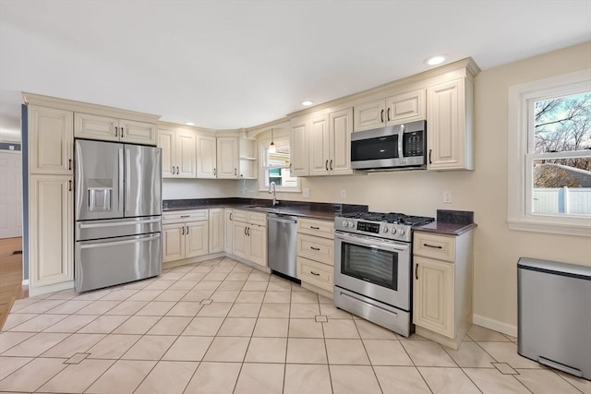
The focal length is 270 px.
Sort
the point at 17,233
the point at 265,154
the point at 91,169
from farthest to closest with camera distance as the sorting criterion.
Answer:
the point at 17,233
the point at 265,154
the point at 91,169

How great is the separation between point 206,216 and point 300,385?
3.28 meters

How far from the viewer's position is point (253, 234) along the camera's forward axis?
4.07m

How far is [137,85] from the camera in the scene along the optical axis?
279 cm

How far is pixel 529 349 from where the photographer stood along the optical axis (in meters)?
1.98

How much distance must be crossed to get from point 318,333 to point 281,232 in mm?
1510

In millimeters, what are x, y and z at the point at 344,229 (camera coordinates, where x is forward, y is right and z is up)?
(2748, 501, -327)

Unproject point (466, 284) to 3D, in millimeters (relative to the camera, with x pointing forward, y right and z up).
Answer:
(2354, 1486, -761)

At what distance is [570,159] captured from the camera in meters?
2.17

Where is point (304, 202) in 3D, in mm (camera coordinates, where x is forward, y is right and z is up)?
(4203, 136, -86)

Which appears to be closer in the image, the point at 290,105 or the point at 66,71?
the point at 66,71

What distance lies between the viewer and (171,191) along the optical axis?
15.6ft

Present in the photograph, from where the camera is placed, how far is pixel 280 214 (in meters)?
3.60

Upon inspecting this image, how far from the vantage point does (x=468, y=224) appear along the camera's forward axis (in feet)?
8.14

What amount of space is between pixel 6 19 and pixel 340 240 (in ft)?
9.85

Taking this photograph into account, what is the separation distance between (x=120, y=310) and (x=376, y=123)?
3288 millimetres

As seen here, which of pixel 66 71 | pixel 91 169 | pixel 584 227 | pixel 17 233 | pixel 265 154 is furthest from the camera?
pixel 17 233

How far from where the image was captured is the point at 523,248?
2285 mm

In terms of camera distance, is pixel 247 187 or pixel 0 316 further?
pixel 247 187

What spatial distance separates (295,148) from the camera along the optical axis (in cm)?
381

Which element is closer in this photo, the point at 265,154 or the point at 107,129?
the point at 107,129

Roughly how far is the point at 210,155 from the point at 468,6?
4.18 meters

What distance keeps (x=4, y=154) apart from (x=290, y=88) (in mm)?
7245
